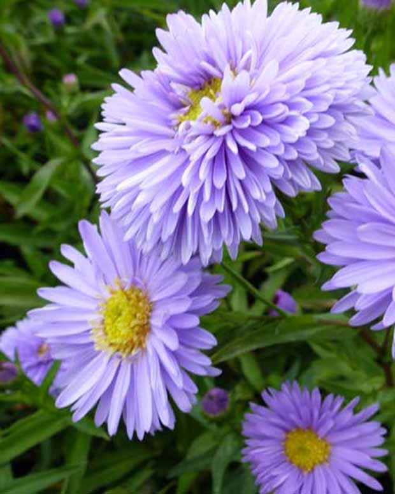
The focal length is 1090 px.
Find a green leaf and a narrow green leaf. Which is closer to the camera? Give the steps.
Green leaf: pixel (281, 333), depth ≈ 21.9 cm
Narrow green leaf: pixel (37, 187), depth ≈ 28.3 cm
Depths: 21.9 < 28.3
Closer: green leaf
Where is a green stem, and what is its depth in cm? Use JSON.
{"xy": [253, 290], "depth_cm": 21.6}
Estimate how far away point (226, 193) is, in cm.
18.2
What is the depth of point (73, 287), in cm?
20.9
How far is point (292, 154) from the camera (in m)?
0.175
